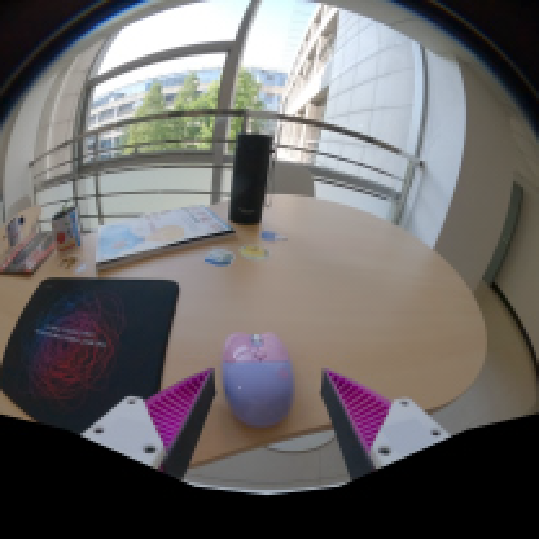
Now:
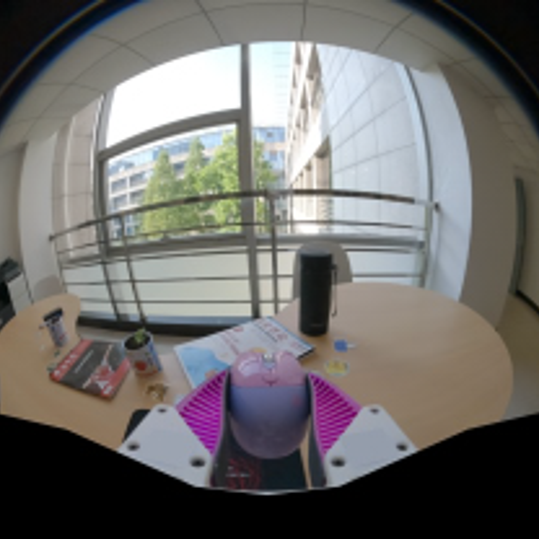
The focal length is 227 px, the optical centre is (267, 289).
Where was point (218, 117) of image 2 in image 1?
[210, 46]
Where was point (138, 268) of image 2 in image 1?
[105, 181]
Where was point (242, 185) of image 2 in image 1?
[219, 105]
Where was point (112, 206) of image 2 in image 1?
[91, 125]
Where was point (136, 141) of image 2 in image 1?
[126, 67]
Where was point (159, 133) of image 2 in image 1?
[150, 59]
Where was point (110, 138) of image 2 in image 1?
[102, 67]
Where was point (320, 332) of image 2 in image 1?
[250, 222]
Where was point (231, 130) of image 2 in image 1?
[221, 58]
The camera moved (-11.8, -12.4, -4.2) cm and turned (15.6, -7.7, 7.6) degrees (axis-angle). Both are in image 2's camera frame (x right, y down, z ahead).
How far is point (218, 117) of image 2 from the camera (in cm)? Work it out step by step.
Same point in image 1: (210, 46)
Lens distortion: too large to triangulate
Estimated depth: about 138.1 cm
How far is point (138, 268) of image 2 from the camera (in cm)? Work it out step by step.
Same point in image 1: (105, 181)
Lens distortion: too large to triangulate
Estimated depth: about 182.5 cm
